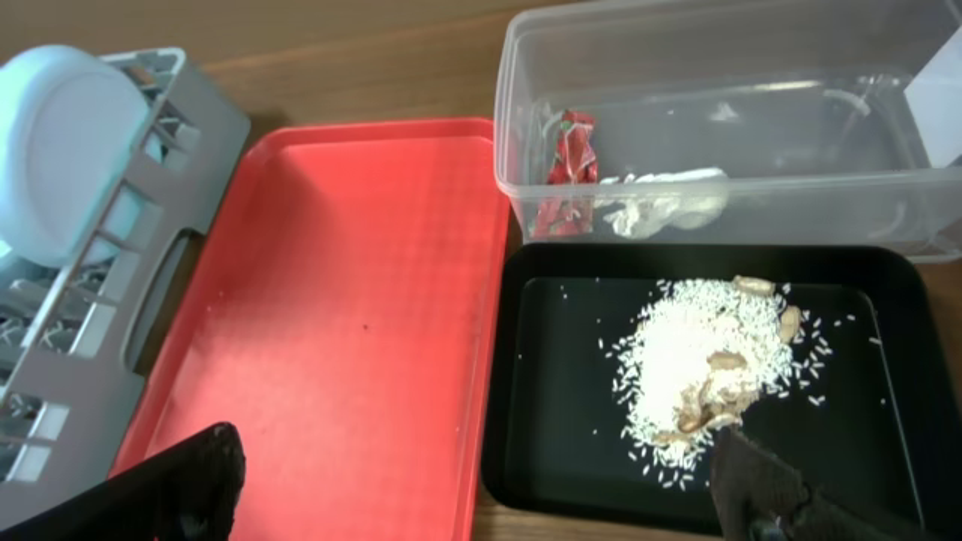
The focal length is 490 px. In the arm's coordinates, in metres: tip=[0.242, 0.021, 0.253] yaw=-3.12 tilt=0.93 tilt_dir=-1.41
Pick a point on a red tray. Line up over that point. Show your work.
Red tray: pixel (325, 352)
Spot straight below the gripper: (550, 503)
Offset right in the picture ≈ -0.182 m
Offset up in the picture ≈ 0.116 m
Picture right, in the arm's axes = (cos(yaw), sin(yaw)) = (cos(-3.12), sin(-3.12)) = (-1.000, -0.022)
Picture up, in the arm's axes = (-sin(yaw), cos(yaw)) = (0.022, -1.000)
Move = offset right * picture right + offset up * picture up = -0.182 * (-1.000, -0.022) + 0.116 * (0.022, -1.000) = (0.185, -0.112) m
Goal = tip + move = (0.242, 0.021) + (0.185, -0.112) = (0.427, -0.091) m
Distance to move = sqrt(0.185^2 + (-0.112)^2) = 0.216 m
Lined up to begin with (within 0.02 m)? 0.216 >= 0.02, so no
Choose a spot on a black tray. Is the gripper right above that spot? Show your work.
Black tray: pixel (874, 445)
Spot straight below the gripper: (550, 503)
Offset right in the picture ≈ 0.202 m
Offset up in the picture ≈ 0.031 m
Picture right, in the arm's axes = (cos(yaw), sin(yaw)) = (cos(-3.12), sin(-3.12)) = (-1.000, -0.022)
Picture up, in the arm's axes = (-sin(yaw), cos(yaw)) = (0.022, -1.000)
Move = offset right * picture right + offset up * picture up = 0.202 * (-1.000, -0.022) + 0.031 * (0.022, -1.000) = (-0.201, -0.035) m
Goal = tip + move = (0.242, 0.021) + (-0.201, -0.035) = (0.041, -0.014) m
Distance to move = sqrt((-0.201)^2 + (-0.035)^2) = 0.204 m
Lined up (within 0.02 m)? 0.204 >= 0.02, so no
